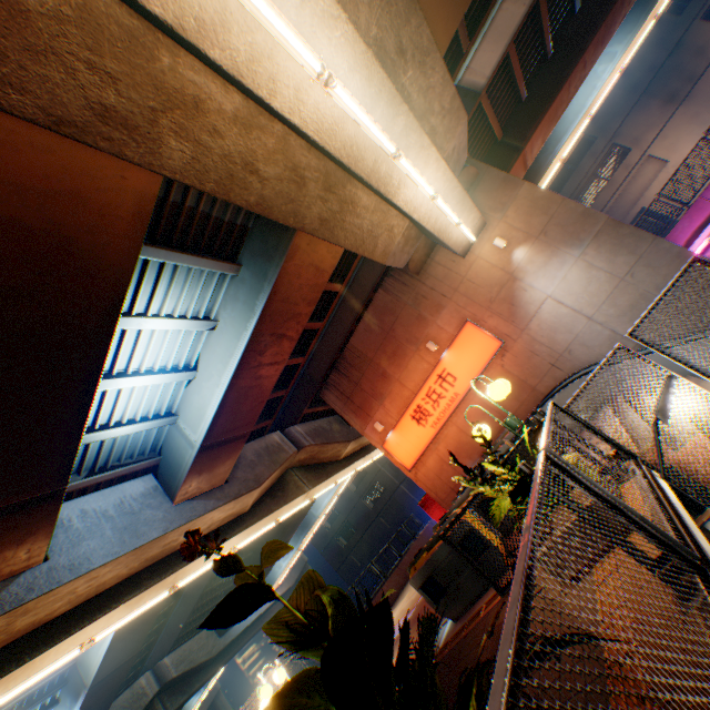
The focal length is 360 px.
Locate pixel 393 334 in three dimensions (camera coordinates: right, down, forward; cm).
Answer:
(169, -91, 1570)

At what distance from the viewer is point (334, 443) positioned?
1902cm

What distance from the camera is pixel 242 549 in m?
24.8

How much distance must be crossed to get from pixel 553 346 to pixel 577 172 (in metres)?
29.4

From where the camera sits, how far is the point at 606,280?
1177cm

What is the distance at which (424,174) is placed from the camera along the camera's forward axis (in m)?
8.41

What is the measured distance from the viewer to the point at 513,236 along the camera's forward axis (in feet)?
43.0

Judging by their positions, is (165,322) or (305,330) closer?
(165,322)

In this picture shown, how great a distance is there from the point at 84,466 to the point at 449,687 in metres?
10.2

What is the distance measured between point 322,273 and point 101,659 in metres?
18.1

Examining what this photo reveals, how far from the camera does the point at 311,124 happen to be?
534 cm

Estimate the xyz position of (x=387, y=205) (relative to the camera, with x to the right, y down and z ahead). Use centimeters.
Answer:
(84, -385, 915)

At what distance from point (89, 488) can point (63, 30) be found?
11.2 m

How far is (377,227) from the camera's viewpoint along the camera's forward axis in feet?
30.9

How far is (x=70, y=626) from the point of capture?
893cm

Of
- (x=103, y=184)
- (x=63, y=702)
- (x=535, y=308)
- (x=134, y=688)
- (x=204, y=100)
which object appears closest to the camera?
(x=204, y=100)

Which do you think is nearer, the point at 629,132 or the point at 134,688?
the point at 134,688

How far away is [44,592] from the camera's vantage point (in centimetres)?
811

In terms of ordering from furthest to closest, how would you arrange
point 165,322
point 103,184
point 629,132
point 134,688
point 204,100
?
1. point 629,132
2. point 134,688
3. point 165,322
4. point 103,184
5. point 204,100

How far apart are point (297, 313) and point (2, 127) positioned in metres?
6.96

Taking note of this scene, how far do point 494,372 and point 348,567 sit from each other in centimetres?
4381

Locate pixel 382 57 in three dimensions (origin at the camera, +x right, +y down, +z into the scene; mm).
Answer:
(485, -5316, 6336)

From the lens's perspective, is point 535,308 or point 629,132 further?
point 629,132
